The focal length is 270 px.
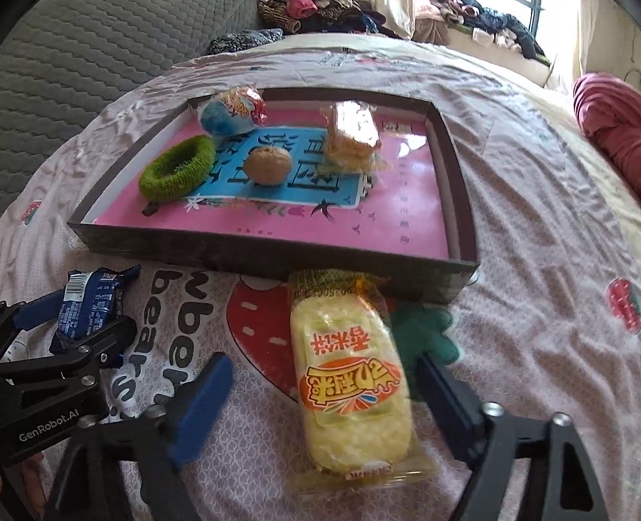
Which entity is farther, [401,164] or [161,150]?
[161,150]

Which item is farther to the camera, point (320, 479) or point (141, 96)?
point (141, 96)

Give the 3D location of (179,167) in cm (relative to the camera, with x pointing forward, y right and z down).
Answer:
(22.7, -13.8, -9.4)

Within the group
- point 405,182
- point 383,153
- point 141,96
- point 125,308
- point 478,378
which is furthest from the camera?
point 141,96

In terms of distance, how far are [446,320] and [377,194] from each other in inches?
3.94

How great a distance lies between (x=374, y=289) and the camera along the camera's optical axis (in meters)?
0.115

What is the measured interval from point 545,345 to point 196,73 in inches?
29.54

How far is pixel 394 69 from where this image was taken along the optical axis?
412mm

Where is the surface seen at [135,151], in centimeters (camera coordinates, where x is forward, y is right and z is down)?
(22.3, -20.0, -12.2)

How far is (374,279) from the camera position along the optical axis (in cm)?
11.7

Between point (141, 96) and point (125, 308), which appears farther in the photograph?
point (141, 96)

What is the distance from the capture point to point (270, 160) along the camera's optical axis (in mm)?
172

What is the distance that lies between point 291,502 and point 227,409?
50 millimetres

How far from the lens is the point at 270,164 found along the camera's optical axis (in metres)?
0.173

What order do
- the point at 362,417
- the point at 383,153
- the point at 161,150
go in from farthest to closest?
1. the point at 161,150
2. the point at 383,153
3. the point at 362,417

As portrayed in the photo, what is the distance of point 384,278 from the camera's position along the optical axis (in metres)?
0.126

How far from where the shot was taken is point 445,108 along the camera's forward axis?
28.4 cm

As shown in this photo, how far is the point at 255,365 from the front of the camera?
0.117 m

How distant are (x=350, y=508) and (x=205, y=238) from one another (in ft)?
0.468

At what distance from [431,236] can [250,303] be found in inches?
4.51

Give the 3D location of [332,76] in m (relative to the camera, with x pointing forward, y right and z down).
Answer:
(0.352, 0.017, -0.292)

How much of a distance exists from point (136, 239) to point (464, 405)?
0.194 metres

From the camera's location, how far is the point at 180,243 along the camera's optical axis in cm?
14.1
